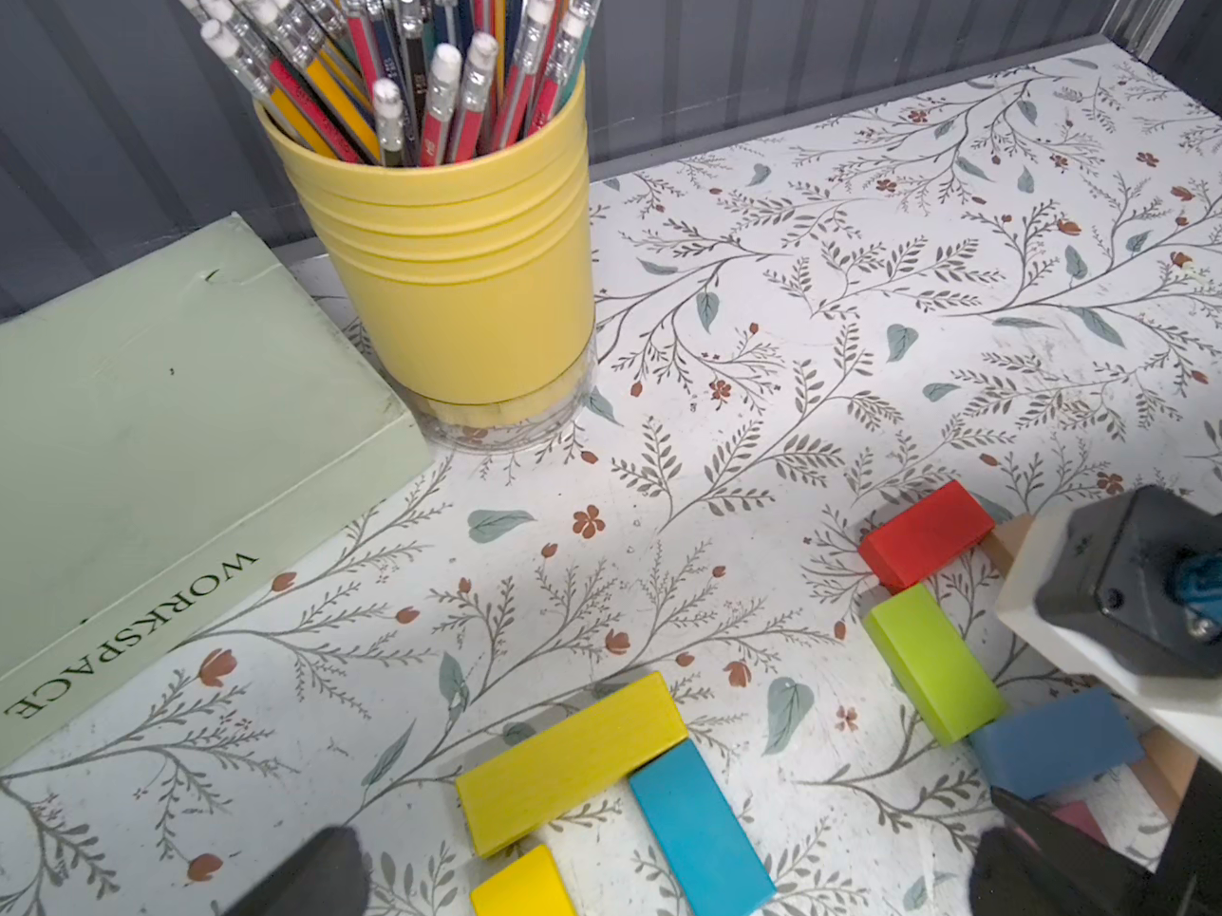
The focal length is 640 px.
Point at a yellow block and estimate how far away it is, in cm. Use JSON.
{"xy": [572, 761], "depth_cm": 25.2}
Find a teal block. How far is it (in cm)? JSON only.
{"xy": [700, 850], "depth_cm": 23.8}
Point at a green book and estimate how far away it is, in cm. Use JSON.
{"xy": [50, 481], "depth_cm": 27.4}
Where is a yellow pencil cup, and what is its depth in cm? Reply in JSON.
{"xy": [463, 264], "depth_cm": 23.2}
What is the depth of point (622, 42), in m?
0.44
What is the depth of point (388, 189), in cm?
20.5
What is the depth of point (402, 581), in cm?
30.1
